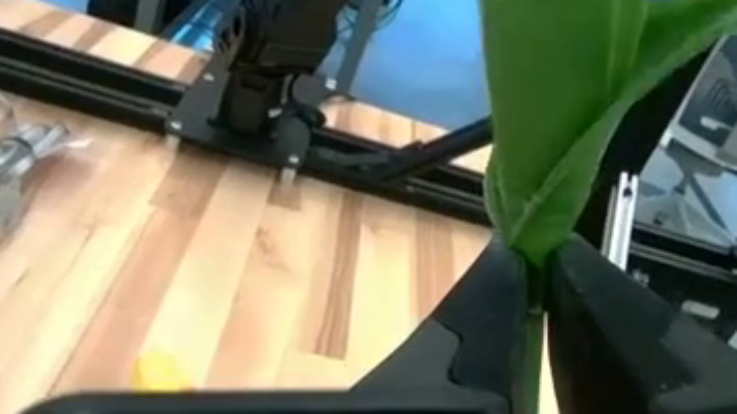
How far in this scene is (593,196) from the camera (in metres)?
0.672

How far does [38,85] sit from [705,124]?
2303 mm

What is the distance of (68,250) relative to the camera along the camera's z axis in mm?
510

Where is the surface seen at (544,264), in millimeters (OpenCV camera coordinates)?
(25, 8, 93)

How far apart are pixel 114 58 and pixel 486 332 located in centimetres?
72.8

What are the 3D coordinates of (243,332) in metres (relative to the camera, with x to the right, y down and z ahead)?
(-0.083, 0.086, 0.493)

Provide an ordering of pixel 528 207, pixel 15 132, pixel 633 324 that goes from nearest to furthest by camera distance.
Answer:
pixel 633 324
pixel 528 207
pixel 15 132

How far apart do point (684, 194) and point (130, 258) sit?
2.455 metres

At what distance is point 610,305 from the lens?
0.075 metres

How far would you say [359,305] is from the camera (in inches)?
21.51

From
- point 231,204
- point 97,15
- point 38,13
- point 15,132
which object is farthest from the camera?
point 97,15

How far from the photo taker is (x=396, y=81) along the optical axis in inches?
107.36

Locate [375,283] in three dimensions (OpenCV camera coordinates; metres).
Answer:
(0.008, 0.063, 0.572)

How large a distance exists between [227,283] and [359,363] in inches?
4.56

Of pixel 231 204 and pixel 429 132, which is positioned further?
pixel 429 132

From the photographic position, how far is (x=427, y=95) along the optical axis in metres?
2.706

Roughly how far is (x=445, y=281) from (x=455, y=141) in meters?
0.136

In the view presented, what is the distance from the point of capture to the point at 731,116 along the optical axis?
2.244 metres

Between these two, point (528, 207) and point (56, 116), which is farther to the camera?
point (56, 116)

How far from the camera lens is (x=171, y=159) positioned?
62.7 centimetres

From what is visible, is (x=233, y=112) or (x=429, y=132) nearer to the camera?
(x=233, y=112)

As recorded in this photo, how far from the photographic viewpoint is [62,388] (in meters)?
0.425

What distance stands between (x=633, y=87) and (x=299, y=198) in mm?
557
